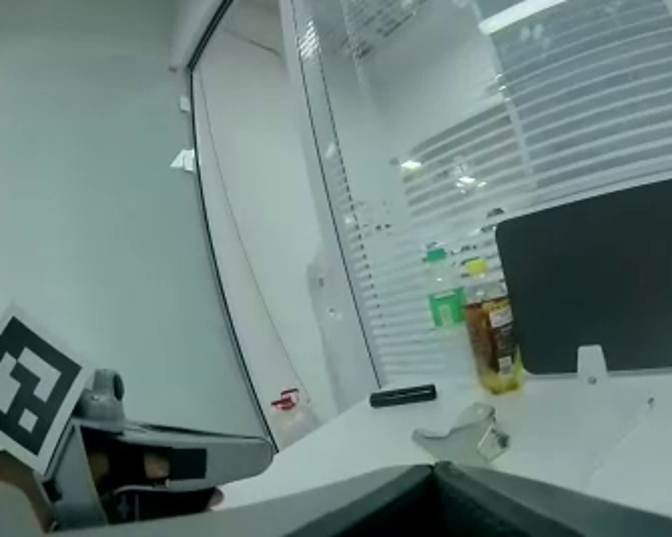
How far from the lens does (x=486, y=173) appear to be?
457 mm

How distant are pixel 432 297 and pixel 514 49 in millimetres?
441

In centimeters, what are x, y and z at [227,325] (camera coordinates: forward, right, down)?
(143.9, -51.3, 25.4)

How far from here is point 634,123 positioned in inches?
10.70

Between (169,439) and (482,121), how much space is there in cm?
56.4

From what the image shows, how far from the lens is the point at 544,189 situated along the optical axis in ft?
1.259

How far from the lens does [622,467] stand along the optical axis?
14.3 centimetres

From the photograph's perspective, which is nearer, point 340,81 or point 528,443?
point 528,443

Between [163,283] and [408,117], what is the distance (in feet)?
3.996

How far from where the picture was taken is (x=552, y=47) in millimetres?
350

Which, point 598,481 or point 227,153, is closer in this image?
point 598,481

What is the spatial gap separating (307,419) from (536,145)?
1.712 m

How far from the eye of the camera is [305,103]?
0.747 metres

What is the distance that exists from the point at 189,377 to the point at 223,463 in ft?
4.341

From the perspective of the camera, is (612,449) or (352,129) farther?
(352,129)

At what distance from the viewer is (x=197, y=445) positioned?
15.0cm

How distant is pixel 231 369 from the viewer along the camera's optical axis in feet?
4.577

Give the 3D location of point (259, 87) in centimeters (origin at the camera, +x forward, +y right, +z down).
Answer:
(222.5, -61.5, -134.1)

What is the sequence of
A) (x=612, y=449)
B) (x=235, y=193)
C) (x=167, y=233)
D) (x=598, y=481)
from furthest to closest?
(x=235, y=193) > (x=167, y=233) > (x=612, y=449) > (x=598, y=481)

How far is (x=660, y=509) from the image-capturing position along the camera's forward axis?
87 mm

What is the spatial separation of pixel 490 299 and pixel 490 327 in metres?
0.040

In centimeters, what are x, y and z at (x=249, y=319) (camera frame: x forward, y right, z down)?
(174.1, -49.1, 27.6)

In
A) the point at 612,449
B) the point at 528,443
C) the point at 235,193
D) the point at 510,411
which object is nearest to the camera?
the point at 612,449
